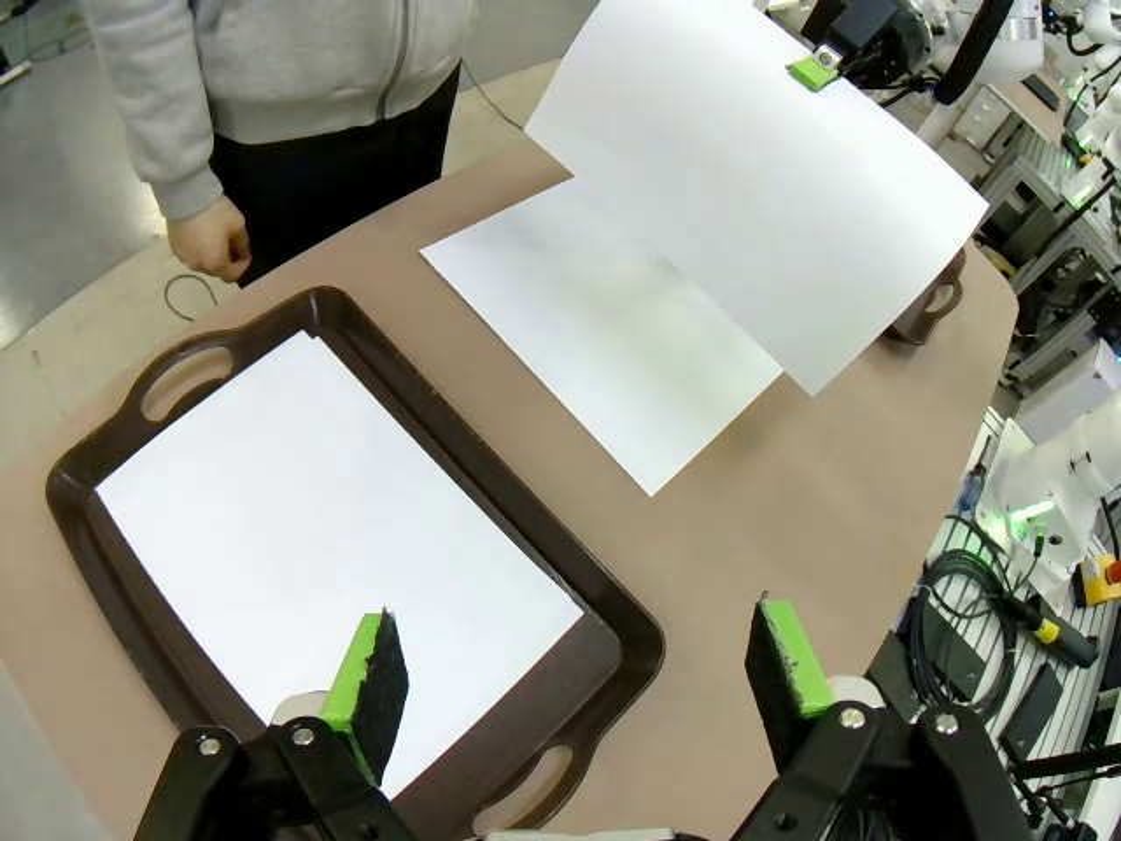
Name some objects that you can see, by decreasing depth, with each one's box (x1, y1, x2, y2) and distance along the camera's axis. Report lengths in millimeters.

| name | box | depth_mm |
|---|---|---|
| brown mug | [885, 251, 965, 345] | 652 |
| brown serving tray | [47, 287, 664, 839] | 409 |

